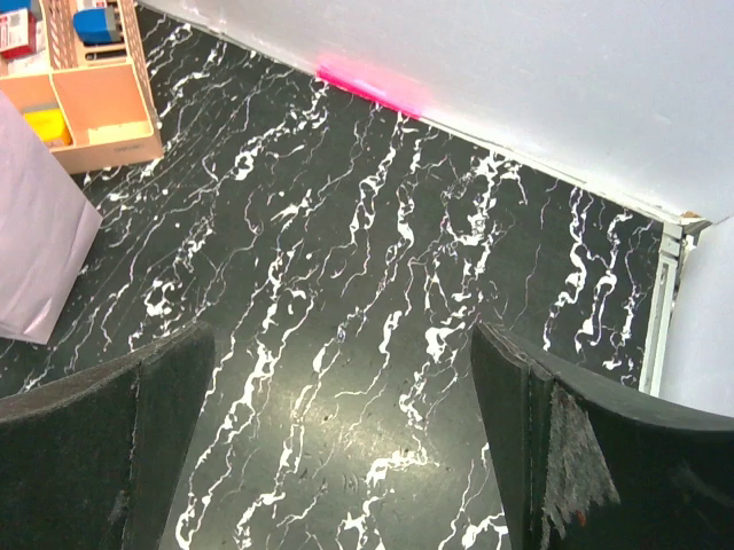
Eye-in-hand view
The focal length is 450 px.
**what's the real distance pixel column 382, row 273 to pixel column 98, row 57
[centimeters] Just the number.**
47.9

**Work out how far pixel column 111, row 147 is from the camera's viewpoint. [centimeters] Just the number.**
50.8

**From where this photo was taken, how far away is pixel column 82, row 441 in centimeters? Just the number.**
7.6

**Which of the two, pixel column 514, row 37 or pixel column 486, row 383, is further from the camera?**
pixel column 514, row 37

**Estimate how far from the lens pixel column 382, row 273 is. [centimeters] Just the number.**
52.7

